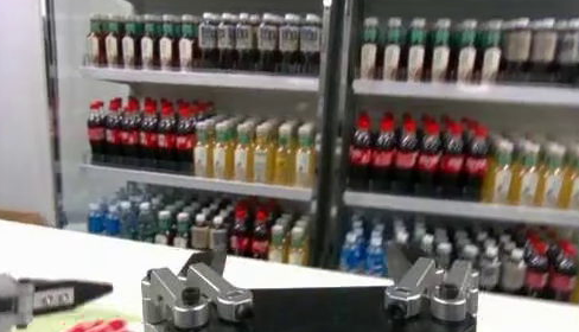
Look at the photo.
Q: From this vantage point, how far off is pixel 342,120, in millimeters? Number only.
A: 1170
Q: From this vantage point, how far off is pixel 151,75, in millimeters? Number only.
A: 1368
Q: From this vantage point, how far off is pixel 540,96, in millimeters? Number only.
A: 1113
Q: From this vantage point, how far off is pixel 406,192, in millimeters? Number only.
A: 1258
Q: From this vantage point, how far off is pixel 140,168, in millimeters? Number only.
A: 1432
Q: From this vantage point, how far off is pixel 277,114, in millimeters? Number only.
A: 1608
